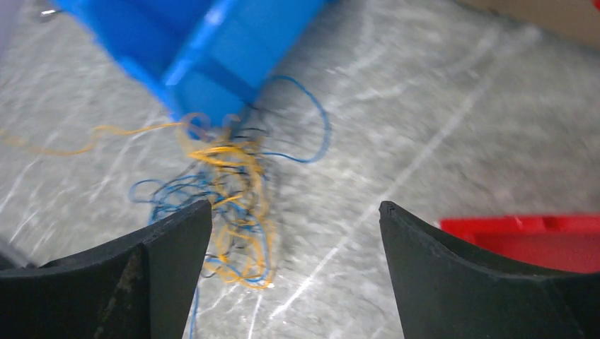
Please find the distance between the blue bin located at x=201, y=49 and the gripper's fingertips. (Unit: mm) 156
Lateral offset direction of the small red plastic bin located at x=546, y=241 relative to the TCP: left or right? right
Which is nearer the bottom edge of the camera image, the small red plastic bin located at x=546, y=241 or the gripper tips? the small red plastic bin located at x=546, y=241
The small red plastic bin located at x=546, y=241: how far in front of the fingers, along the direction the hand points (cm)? 2.7
